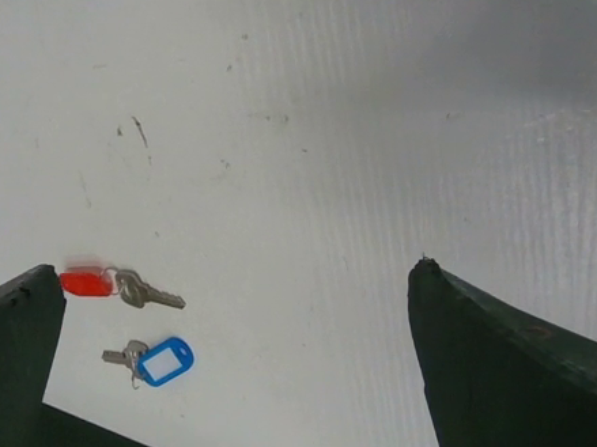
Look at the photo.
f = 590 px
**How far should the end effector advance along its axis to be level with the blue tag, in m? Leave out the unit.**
0.076

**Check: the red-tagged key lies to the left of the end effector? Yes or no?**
Yes

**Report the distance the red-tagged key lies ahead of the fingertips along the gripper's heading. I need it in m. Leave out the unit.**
0.123

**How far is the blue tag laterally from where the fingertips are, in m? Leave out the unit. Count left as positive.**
0.043

